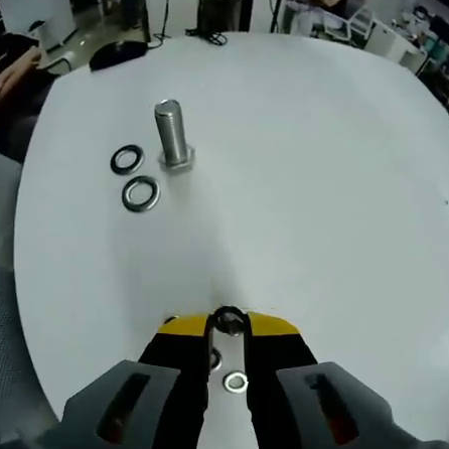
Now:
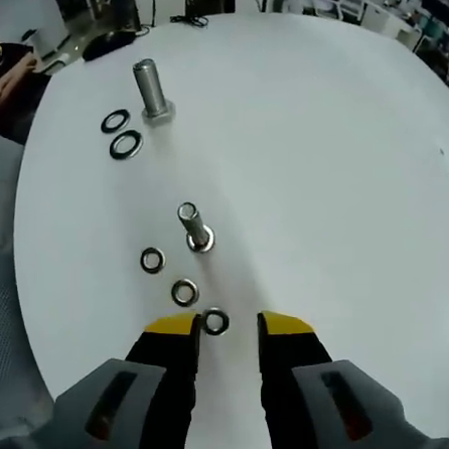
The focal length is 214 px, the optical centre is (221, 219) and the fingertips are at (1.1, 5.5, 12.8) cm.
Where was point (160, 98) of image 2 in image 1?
[181, 144]
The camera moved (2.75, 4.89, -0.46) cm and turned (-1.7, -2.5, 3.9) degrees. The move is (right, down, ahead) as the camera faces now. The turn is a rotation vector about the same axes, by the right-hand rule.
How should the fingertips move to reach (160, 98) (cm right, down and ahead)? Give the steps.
Match in image 1: (181, 144)
Lens distortion: too large to triangulate
Estimated depth ≈ 16.7 cm
Right of the camera ≈ -5.6 cm
Down from the camera ≈ -11.1 cm
Offset = (right, down, depth) - fingertips = (-5.6, -11.1, 16.7) - (1.1, 5.5, 12.8) = (-6.7, -16.6, 3.9) cm
If I closed now, would that point be between the fingertips? no
